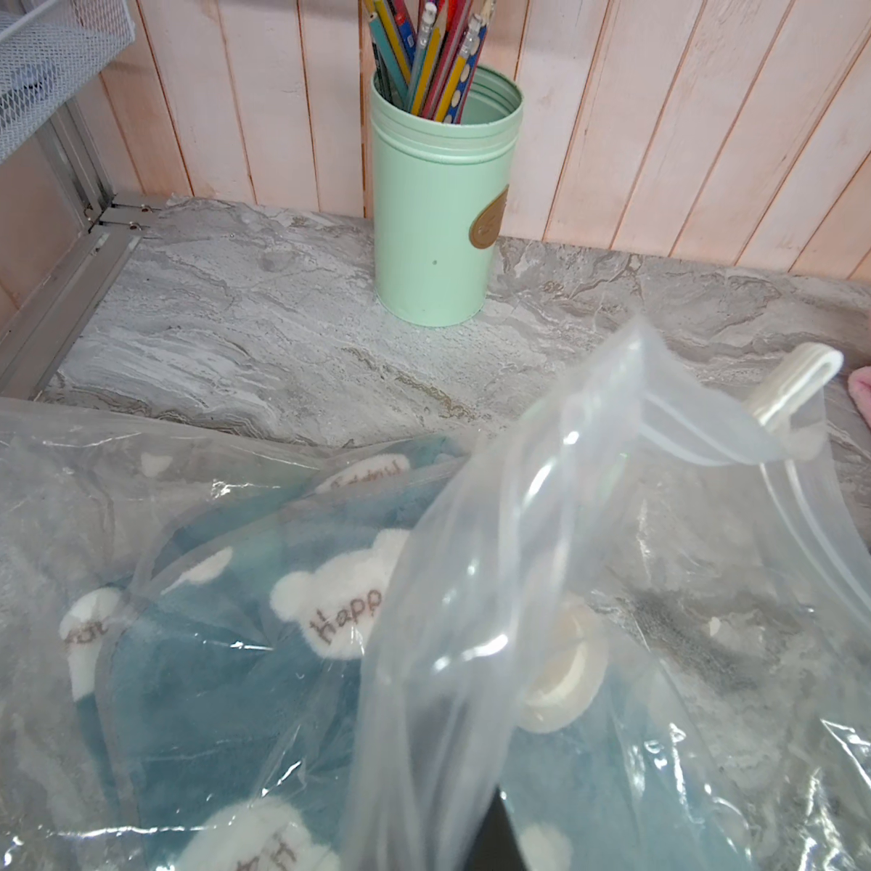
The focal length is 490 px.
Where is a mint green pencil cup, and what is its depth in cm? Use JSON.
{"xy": [438, 165], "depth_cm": 31.6}
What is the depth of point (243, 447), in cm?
33.4
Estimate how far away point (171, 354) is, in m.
0.380
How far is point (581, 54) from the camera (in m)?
0.401
